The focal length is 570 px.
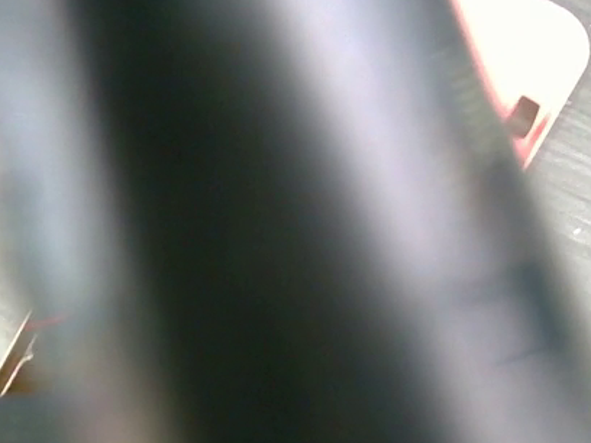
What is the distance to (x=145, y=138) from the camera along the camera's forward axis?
1.418 ft

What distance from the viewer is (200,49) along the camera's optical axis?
1.530ft

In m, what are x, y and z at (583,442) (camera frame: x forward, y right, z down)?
(0.031, 0.017, 0.013)

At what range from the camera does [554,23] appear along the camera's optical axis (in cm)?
38.7

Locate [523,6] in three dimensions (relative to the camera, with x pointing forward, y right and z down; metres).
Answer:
(0.394, 0.162, -0.152)

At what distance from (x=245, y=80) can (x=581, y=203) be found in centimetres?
26.4

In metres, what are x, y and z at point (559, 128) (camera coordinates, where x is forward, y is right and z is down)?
(0.373, 0.180, -0.064)

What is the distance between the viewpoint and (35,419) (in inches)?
1.40

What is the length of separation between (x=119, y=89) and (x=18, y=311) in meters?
0.183

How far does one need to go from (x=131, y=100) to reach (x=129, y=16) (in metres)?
0.083

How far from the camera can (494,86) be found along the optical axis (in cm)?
38.2

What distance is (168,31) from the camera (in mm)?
475

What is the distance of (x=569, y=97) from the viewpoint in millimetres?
378

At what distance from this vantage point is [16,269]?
0.391 meters

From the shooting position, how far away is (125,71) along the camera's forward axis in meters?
0.462

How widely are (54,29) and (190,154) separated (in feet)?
0.623
